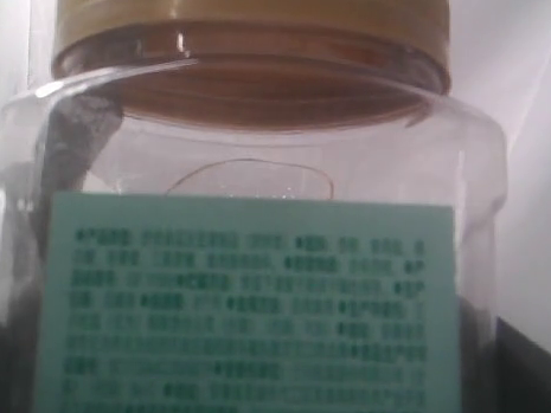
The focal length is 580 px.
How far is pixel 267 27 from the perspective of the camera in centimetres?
8.4

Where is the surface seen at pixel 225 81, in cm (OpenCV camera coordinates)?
(-0.7, -1.9, 8.6)

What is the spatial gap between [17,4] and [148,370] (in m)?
1.021

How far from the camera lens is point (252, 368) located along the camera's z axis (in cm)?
7.7

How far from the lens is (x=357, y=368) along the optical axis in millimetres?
79

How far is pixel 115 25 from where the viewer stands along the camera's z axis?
88mm

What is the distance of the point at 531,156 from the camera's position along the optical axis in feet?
1.818

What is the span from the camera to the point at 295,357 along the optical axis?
78 mm

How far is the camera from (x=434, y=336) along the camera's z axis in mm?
81

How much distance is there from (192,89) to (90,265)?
0.030 meters

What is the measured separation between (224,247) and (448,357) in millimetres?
33

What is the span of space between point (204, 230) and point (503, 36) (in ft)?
1.739

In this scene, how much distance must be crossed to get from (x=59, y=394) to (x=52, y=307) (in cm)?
1.1

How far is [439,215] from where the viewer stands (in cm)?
8.3

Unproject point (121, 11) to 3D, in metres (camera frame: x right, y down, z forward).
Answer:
(-0.024, -0.030, 0.087)

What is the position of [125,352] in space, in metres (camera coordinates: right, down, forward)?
(-0.019, 0.019, 0.076)

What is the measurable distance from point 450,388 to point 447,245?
0.062ft

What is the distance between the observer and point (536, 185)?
0.559 m
